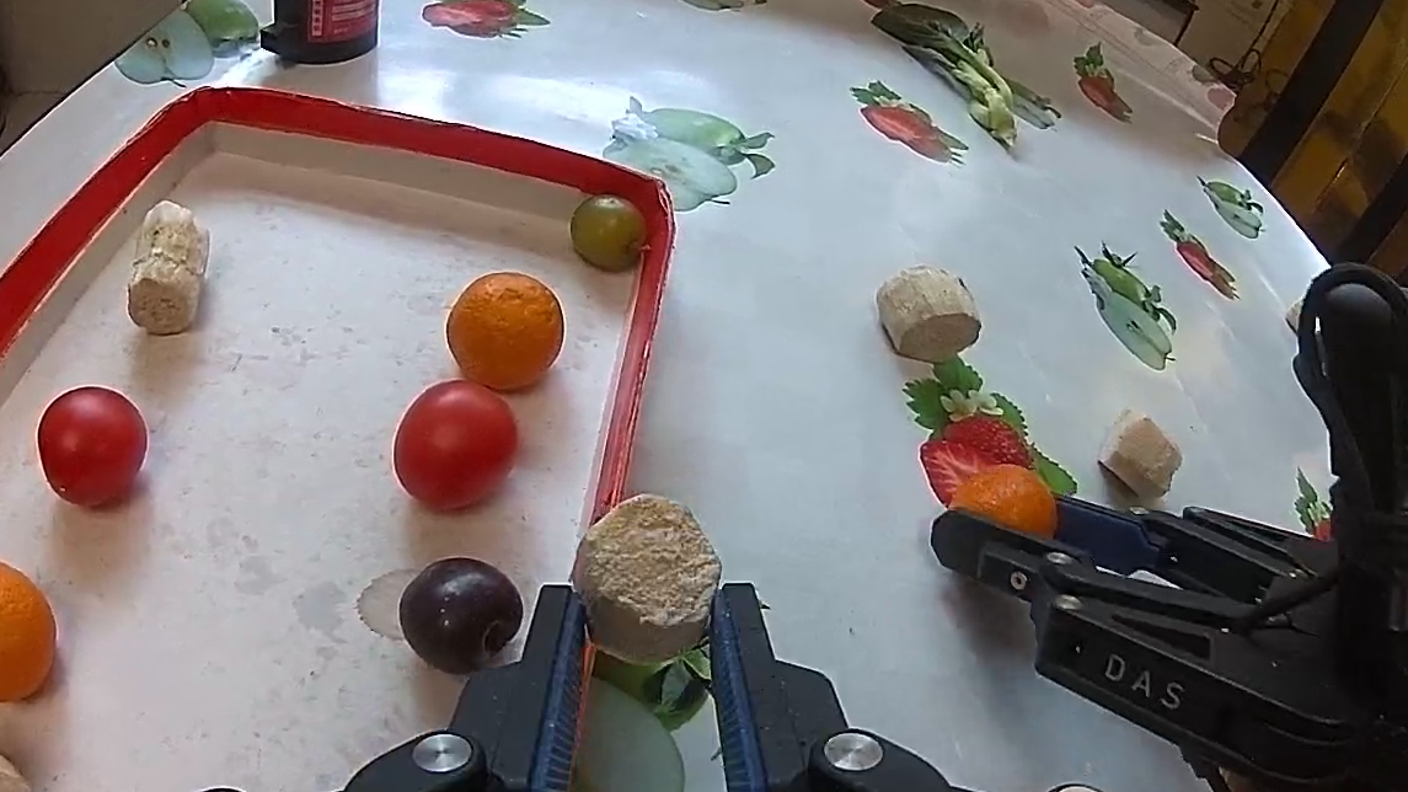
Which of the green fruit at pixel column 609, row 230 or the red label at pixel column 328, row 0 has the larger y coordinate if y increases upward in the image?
The red label
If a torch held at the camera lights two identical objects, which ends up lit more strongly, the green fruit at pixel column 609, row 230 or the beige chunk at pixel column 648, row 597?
The beige chunk
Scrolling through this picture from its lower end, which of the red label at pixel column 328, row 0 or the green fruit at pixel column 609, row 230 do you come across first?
The green fruit
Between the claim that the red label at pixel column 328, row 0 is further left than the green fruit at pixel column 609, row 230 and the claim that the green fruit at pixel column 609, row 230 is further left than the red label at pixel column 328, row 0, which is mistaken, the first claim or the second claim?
The second claim
